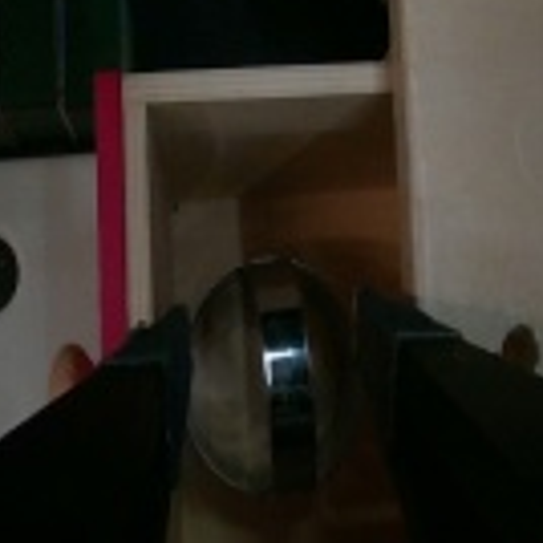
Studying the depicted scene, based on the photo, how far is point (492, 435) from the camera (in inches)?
3.41

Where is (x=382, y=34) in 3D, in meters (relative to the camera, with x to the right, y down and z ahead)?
(0.043, -0.069, 0.246)

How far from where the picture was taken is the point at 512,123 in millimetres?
135

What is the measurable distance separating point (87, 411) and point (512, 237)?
8.9cm

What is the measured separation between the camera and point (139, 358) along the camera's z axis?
11.1cm

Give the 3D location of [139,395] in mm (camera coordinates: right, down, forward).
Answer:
(-21, 15, 101)

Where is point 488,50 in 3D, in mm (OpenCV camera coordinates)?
(46, -35, 135)

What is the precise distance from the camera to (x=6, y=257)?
22.2 centimetres

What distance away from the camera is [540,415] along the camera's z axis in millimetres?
90

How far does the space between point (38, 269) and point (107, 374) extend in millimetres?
130

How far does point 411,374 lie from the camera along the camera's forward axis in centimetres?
11.3

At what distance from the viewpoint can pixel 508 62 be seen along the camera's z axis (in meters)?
0.136

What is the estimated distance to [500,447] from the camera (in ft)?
0.276

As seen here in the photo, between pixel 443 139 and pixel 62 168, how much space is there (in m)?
0.146

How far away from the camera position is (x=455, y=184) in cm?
13.2
